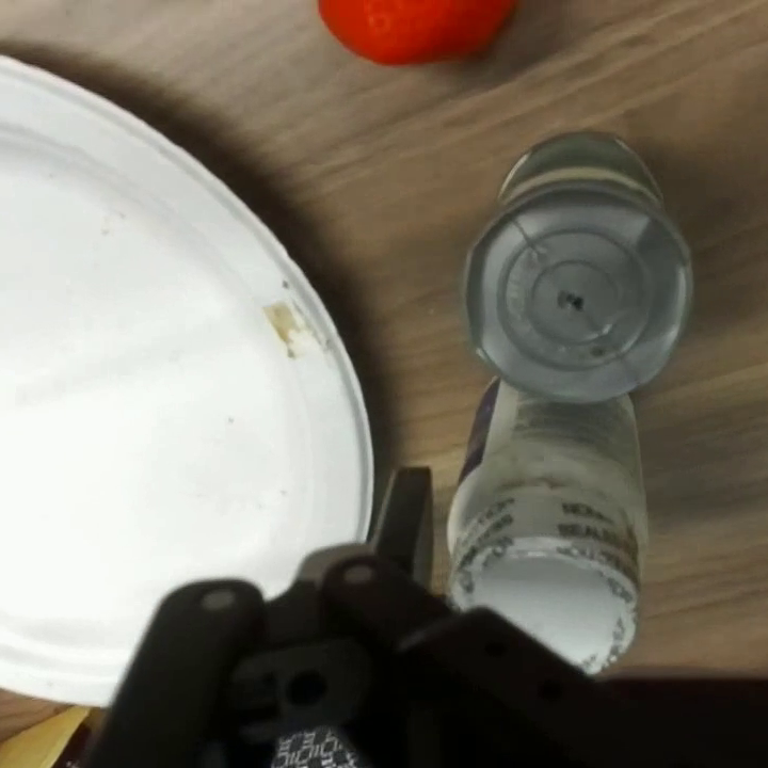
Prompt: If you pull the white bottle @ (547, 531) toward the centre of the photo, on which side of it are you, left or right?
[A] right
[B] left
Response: [B]

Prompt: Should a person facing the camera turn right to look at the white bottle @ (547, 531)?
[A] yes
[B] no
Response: [B]

